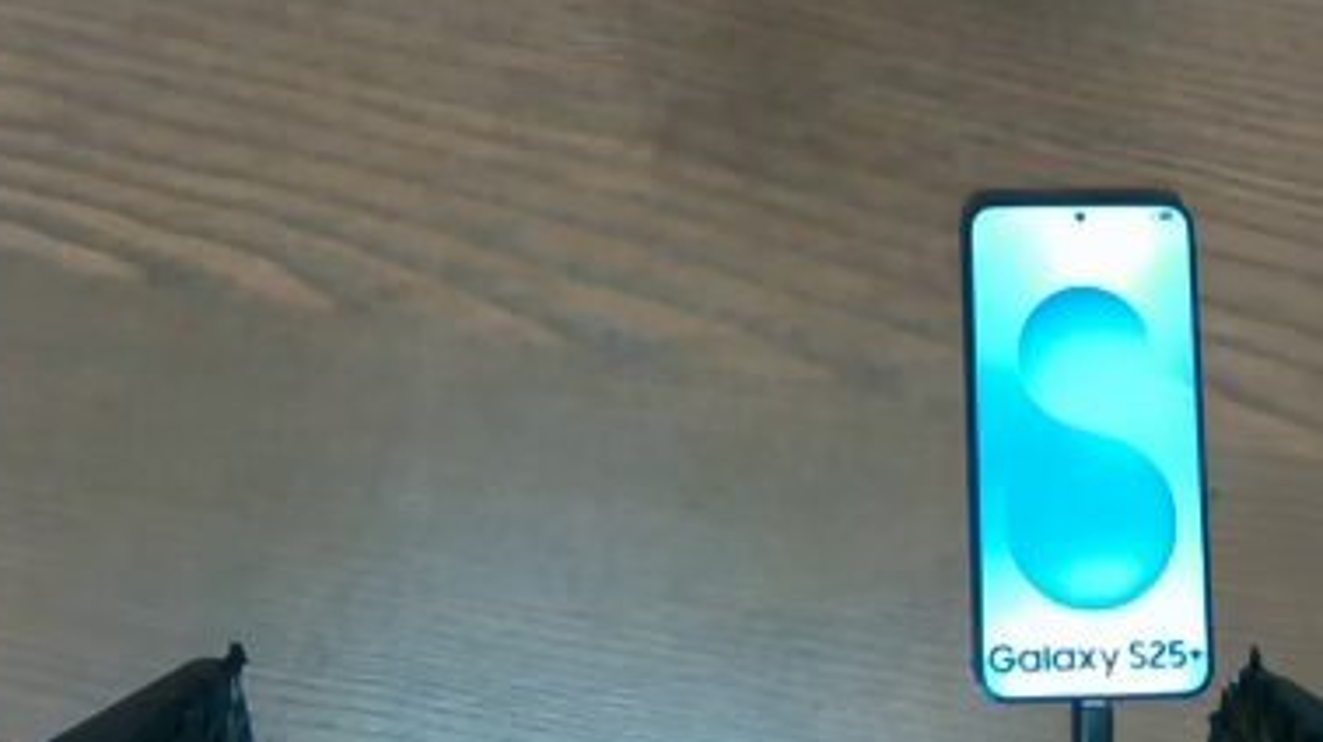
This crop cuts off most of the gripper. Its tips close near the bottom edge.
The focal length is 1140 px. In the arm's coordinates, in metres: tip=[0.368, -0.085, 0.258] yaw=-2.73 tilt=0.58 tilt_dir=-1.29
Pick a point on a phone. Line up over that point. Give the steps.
Phone: at (1079, 274)
Going straight down, the gripper lands at: (668, 542)
Gap right in the picture ≈ 0.130 m
Gap up in the picture ≈ 0.086 m
Picture right, in the arm's axes = (cos(yaw), sin(yaw)) = (cos(-2.73), sin(-2.73)) = (-0.916, -0.400)
Picture up, in the arm's axes = (-sin(yaw), cos(yaw)) = (0.400, -0.916)
Move = gap right × picture right + gap up × picture up = 0.130 × (-0.916, -0.400) + 0.086 × (0.400, -0.916) = (-0.085, -0.131) m
New position = tip + move = (0.368, -0.085) + (-0.085, -0.131) = (0.283, -0.216) m
Length of the move = √((-0.085)² + (-0.131)²) = 0.156 m
Lined up already (within 0.02 m)? 0.156 ≥ 0.02, so no
